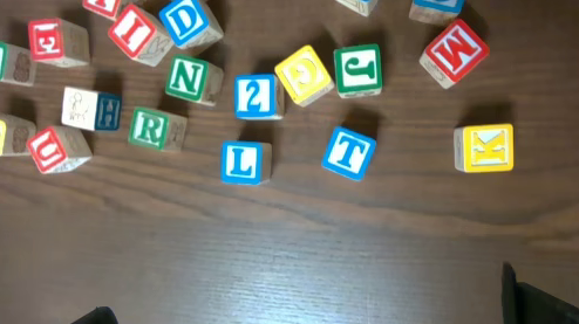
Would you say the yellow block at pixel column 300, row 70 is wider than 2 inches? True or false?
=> False
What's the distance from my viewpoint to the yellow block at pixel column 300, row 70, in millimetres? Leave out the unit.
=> 264
